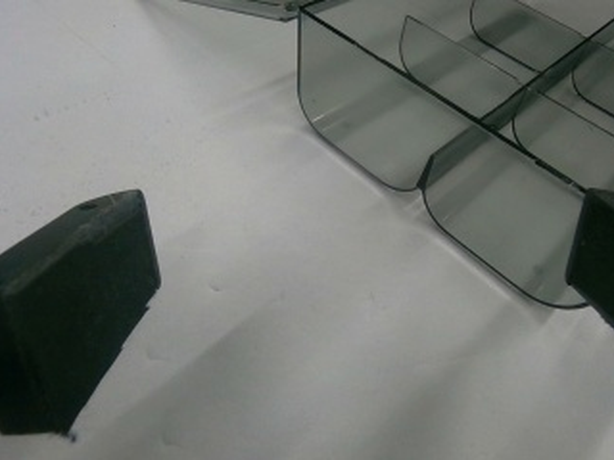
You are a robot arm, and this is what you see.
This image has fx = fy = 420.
camera to the spot at x=601, y=138 longer than camera to the spot at x=296, y=378? Return a boolean. true
camera to the spot at x=217, y=194 longer than camera to the spot at x=478, y=409? Return a boolean. true
camera to the spot at x=609, y=131 longer than camera to the spot at x=208, y=384? Return a boolean. true
I need to know: is the spot at x=609, y=278 over 100 mm from the camera? Return a boolean. false
Please determine how far apart the spot at x=208, y=384 and the spot at x=609, y=278 are. In millimetres, please. Tell me briefly. About 92 mm apart.
